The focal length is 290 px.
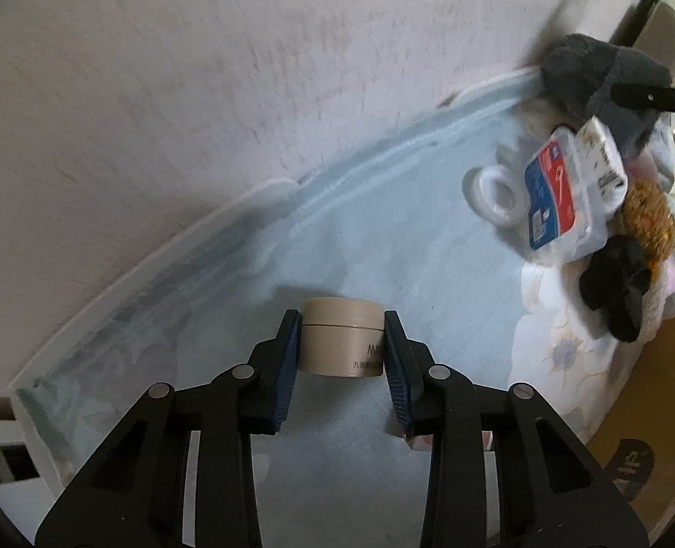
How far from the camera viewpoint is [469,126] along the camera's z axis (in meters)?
0.224

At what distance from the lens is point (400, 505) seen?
0.138 metres

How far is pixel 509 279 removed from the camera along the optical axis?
0.603 ft

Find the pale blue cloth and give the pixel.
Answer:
(388,258)

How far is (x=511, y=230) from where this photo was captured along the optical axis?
0.195 m

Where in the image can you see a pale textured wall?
[248, 77]

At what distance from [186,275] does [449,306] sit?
7.33 inches

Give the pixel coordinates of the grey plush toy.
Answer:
(591, 77)

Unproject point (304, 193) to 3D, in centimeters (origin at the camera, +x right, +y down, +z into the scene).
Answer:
(-2.5, -5.9, 20.4)

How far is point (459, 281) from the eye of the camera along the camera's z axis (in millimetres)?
183

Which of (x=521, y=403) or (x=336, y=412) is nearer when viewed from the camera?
(x=521, y=403)

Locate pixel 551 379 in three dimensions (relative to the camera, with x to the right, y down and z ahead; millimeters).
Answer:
(160, 80, 160)

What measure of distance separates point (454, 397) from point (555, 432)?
3.2 cm

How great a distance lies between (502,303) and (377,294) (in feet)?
0.304

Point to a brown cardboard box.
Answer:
(657, 427)

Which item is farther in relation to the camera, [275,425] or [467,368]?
[467,368]

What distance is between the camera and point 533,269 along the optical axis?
0.186 m

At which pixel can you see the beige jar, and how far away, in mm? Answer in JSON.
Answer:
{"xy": [342, 344], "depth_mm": 102}

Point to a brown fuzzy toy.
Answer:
[648,217]

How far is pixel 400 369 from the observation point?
8.5cm

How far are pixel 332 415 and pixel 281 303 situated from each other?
7.8cm

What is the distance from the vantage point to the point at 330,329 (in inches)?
4.07

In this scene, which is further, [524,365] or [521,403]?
[524,365]
